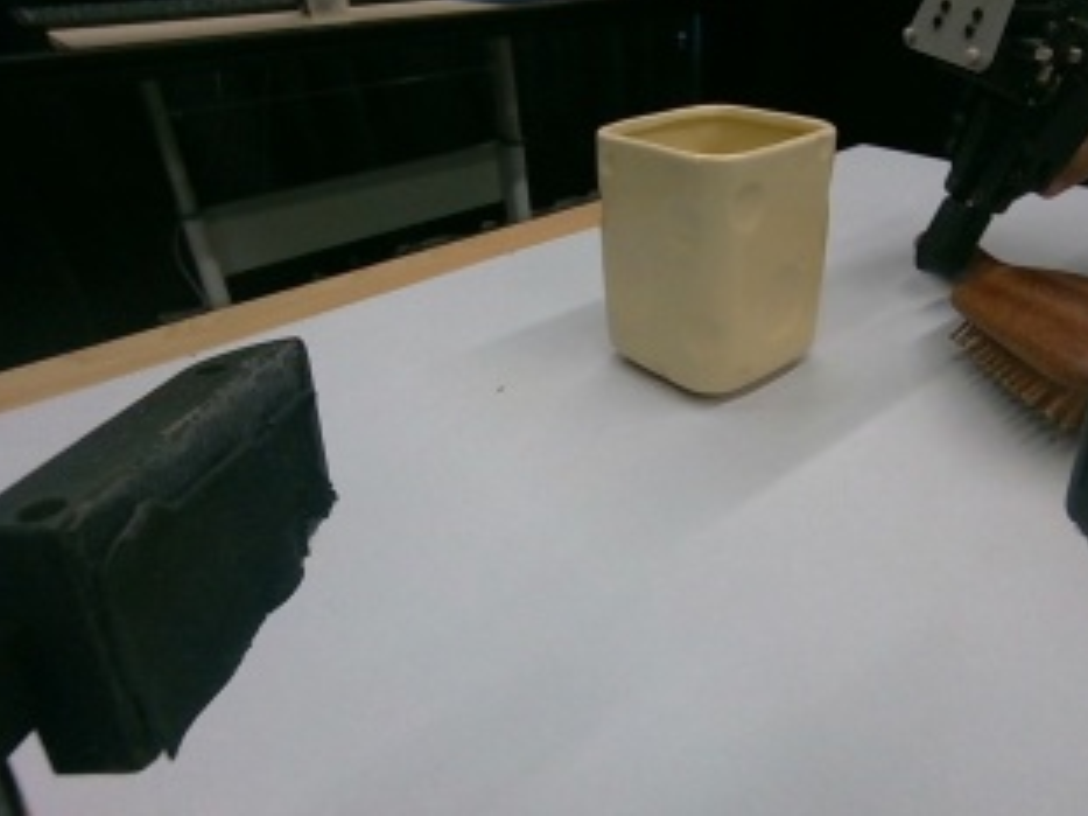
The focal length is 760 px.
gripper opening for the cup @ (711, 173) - 9.8 cm
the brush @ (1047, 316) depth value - 31.9 cm
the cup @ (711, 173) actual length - 13.8 cm
